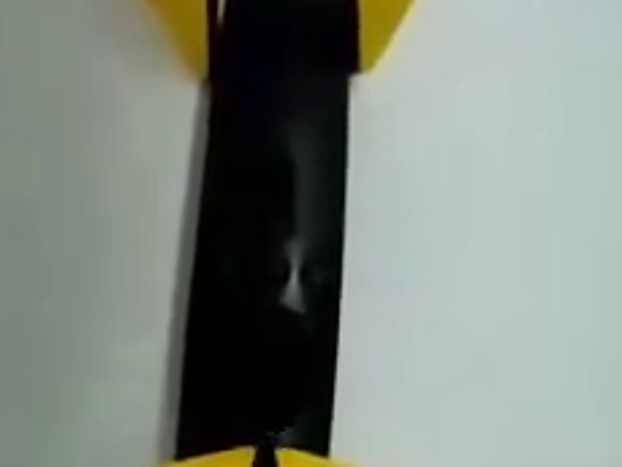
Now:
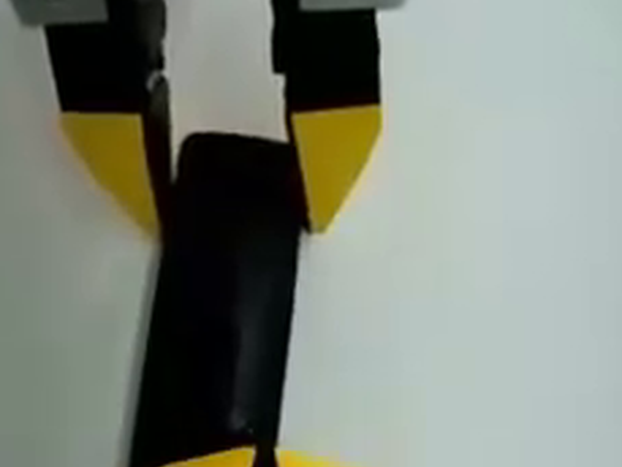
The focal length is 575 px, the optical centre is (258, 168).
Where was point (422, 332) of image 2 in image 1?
[469, 181]
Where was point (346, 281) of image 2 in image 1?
[393, 131]
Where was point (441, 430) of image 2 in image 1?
[496, 278]
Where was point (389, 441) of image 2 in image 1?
[448, 289]
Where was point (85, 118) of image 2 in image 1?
out of view
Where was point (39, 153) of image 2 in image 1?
[75, 22]
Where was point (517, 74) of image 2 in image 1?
out of view
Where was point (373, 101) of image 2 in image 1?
out of view
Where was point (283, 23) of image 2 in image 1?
out of view
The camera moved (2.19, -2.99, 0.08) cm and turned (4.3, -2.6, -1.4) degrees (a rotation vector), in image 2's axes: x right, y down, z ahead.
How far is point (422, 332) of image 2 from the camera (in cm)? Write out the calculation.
Match in image 1: (469, 181)
Lens distortion: too large to triangulate
Depth by eye ~ 15.6 cm
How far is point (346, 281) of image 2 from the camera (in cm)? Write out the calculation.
Match in image 1: (393, 131)
Lens distortion: small
Without the rotation = (393, 131) rotated by (-4.3, 2.6, 1.4) degrees = (421, 178)
Parallax in y = 178 - 281 = -103 px
Pixels from centre = 178 - 168 = 10 px
Depth = (focal length * move down - pixels from centre * move ahead) / parallax = (575 * (-2.99) - 10 * 0.08) / (-103) = (-1719.25 - 0.8) / (-103) = -1720.05 / (-103) = 16.7 cm
